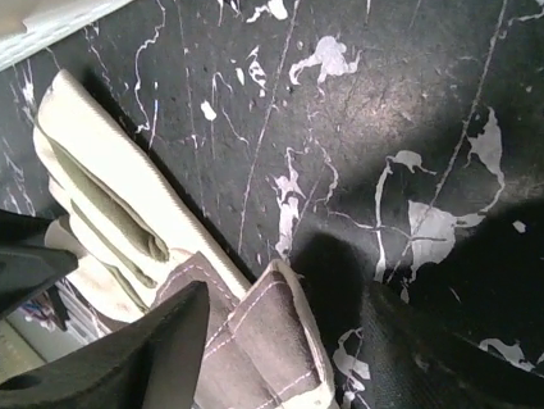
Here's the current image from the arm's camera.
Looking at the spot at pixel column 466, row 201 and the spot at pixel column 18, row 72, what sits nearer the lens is the spot at pixel column 466, row 201.
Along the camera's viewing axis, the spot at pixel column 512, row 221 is 10.4 centimeters out.
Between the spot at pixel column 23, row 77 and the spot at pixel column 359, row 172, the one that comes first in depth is the spot at pixel column 359, row 172.
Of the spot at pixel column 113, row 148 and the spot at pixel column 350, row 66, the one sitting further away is the spot at pixel column 113, row 148.
